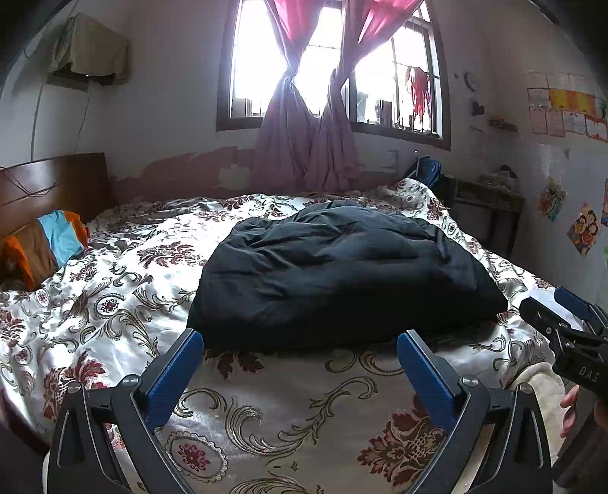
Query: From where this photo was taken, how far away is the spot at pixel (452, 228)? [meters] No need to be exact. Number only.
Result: 0.88
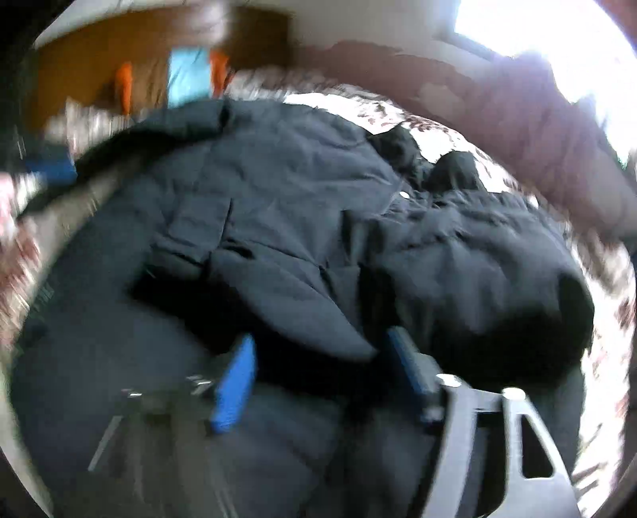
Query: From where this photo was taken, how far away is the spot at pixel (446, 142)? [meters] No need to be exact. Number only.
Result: 0.69
